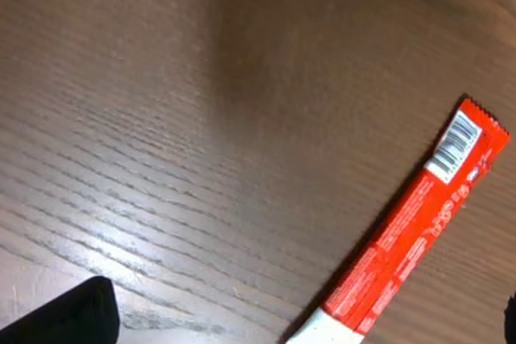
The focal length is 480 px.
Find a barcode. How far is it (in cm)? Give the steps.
Position in the image: (463, 133)
Endpoints: (438, 176), (470, 119)
Apparent span = √((470 − 438)² + (176 − 119)²) = 65 px
Real span ≈ 3.2 cm
Distance from the camera = focal length × real span ÷ apparent span = 480 × 3.2 ÷ 65 = 23.6 cm
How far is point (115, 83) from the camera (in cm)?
20.8
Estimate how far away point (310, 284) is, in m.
0.235
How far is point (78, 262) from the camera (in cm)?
21.5
